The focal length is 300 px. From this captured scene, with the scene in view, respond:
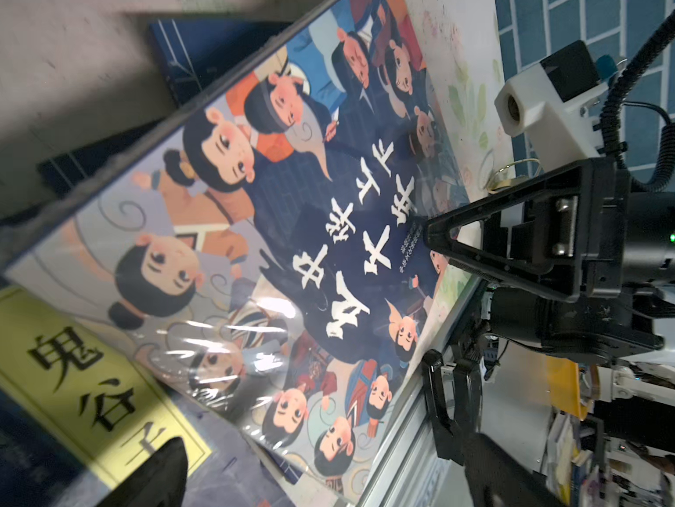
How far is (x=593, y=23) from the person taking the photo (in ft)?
1.542

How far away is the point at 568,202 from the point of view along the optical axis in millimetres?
144

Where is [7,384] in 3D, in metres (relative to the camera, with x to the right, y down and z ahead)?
(-0.095, 0.035, 0.078)

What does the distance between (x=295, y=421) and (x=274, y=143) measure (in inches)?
4.34

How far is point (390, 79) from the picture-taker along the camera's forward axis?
17.9 cm

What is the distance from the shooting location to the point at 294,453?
12.6 centimetres

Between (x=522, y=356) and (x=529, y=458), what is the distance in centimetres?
23.7

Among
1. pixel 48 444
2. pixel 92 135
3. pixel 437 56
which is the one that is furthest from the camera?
pixel 437 56

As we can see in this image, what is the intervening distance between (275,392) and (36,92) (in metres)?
0.134

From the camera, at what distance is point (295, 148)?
0.126 meters

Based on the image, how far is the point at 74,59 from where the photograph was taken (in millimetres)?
111

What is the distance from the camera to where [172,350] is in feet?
0.298

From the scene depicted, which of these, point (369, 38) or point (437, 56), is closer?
point (369, 38)

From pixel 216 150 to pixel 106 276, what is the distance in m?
0.049

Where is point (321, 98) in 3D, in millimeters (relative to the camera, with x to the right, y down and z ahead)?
(-8, -64, 138)

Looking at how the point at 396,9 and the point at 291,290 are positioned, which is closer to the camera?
the point at 291,290

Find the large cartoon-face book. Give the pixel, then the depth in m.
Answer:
[279, 244], 0.120 m

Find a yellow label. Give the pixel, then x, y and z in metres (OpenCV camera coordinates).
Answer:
(65, 377), at (-0.086, 0.036, 0.087)

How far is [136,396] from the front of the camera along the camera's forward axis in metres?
0.099
